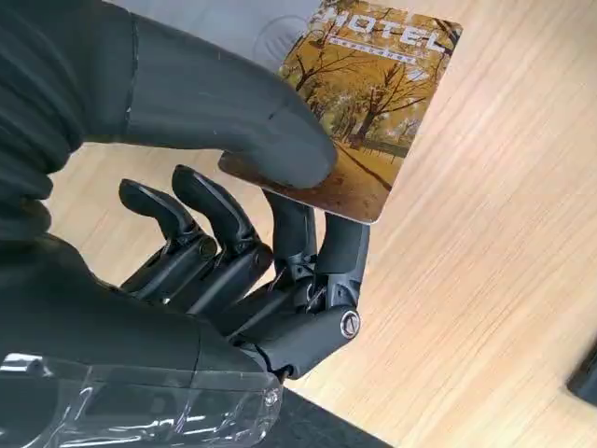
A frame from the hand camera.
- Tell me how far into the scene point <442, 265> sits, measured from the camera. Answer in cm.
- Approx. 26.4cm.
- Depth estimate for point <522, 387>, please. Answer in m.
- Approx. 0.308m.
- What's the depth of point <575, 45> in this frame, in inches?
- Approx. 9.2in.
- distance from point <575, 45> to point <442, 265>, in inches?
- Approx. 6.2in.
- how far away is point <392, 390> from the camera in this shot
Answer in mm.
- Approx. 287mm.
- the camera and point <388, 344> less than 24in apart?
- Yes.
